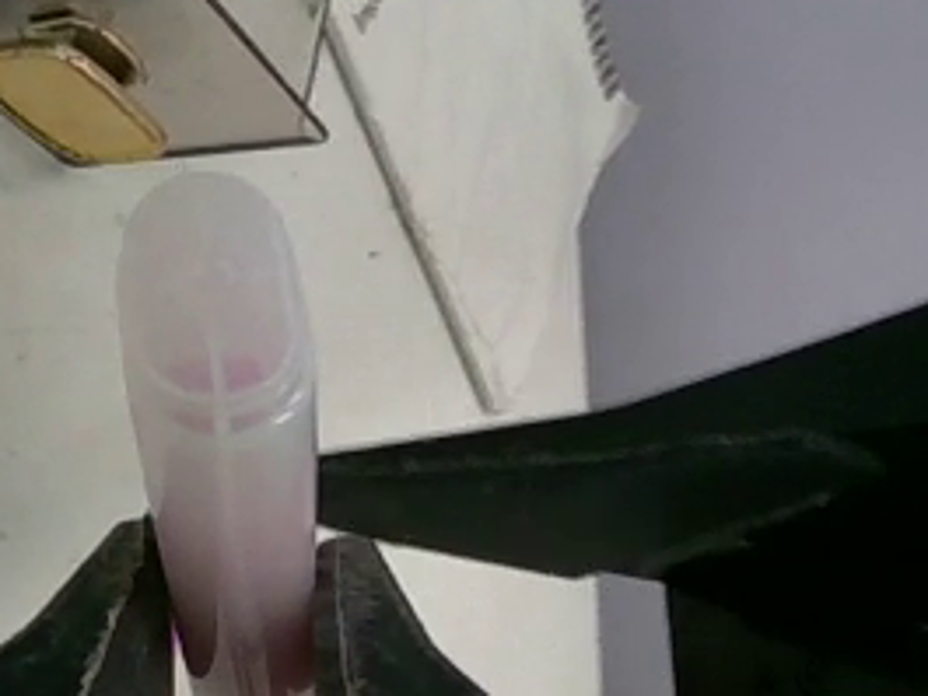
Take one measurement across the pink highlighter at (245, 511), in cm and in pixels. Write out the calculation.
Real size: about 1.4 cm
Edge pixels: (154, 519), (314, 506)
Apparent size = sqrt((314 - 154)^2 + (519 - 506)^2) = 161 px
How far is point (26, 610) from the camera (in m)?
0.30
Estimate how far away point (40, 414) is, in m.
0.30
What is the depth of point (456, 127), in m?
0.49
